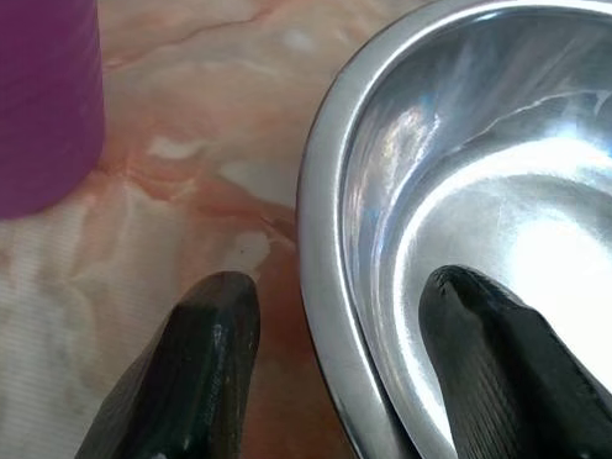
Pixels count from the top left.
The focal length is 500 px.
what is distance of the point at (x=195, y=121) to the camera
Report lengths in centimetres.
15.6
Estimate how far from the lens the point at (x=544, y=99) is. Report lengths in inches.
6.2
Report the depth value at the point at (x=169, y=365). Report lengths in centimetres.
6.6
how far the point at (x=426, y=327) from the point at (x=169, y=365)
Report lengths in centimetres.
5.3
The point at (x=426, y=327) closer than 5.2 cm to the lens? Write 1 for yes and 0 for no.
0
